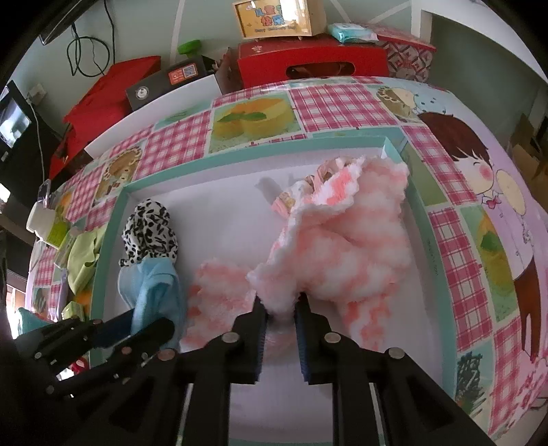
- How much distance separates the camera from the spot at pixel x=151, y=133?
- The depth is 28.6 centimeters.
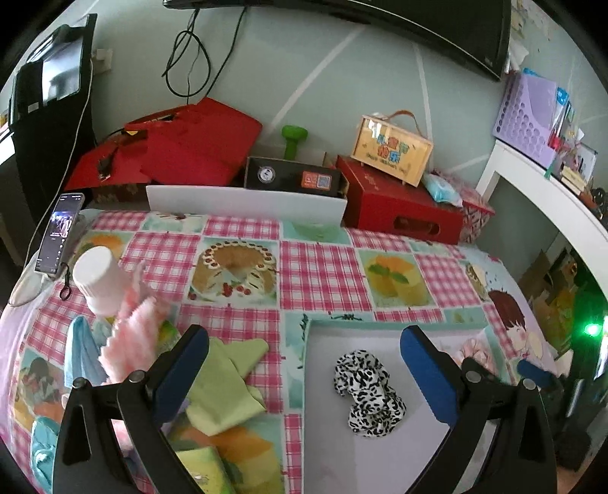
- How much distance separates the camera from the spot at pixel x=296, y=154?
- The depth is 65.2 centimeters.
